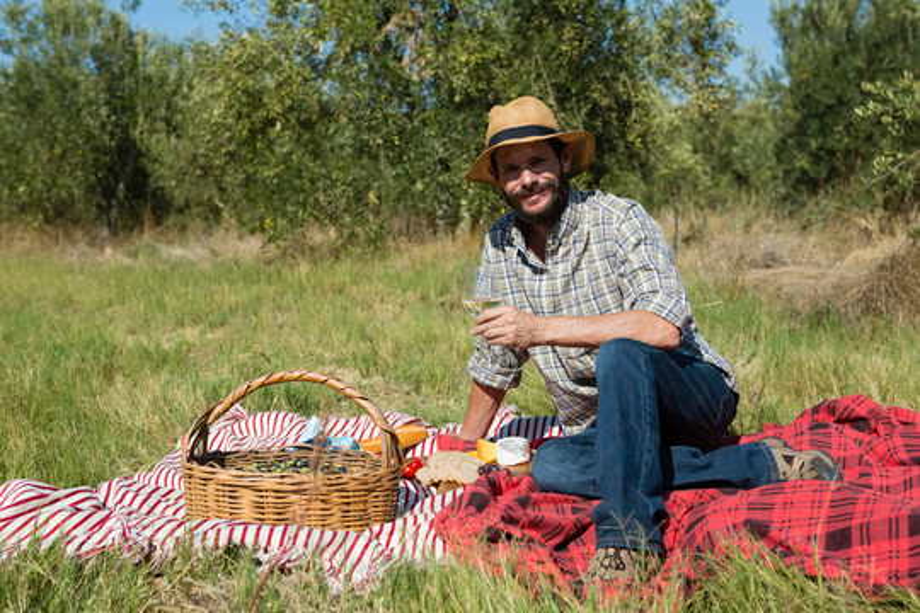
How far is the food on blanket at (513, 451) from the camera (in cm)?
380.9
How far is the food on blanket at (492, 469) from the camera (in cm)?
362.1
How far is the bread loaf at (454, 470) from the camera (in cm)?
376.2
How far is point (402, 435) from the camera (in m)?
4.215
